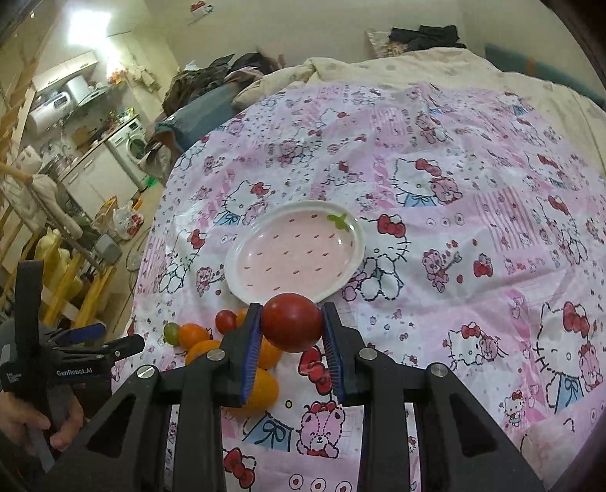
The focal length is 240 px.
Q1. Depth reading at the point at (292, 225) (centimeters)?
A1. 38.8 cm.

Q2. Give the depth of the point at (126, 208) relative to the camera. I need it in centimeters.
A2. 161.8 cm.

Q3. Estimate how far from the lens the point at (233, 171) is. I need it in centimeters.
A3. 50.6 cm.

Q4. Which is nearer to us in this shot, the point at (292, 371) or the point at (248, 249)?
A4. The point at (292, 371).

Q5. how far away is the point at (284, 153) from the camera in this shot
I need it in centimeters.
A5. 50.7 cm.

Q6. Distance, the point at (284, 153) to the point at (292, 371) (centimeters)?
A6. 44.1 cm.

Q7. distance camera the point at (257, 52)
I need it in centimeters.
A7. 108.5 cm.

Q8. Any idea how far the point at (292, 225) is from the point at (248, 249) (centimeters)?
A8. 8.0 cm.

